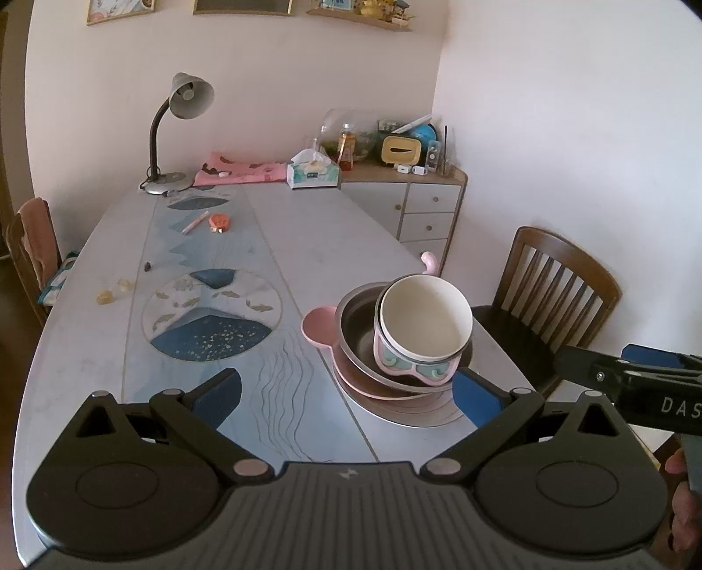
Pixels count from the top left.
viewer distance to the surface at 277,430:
36cm.
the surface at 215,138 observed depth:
114cm.
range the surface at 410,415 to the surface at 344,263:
39cm.
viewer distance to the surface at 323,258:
69cm.
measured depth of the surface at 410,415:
36cm.
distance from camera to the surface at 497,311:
116cm.
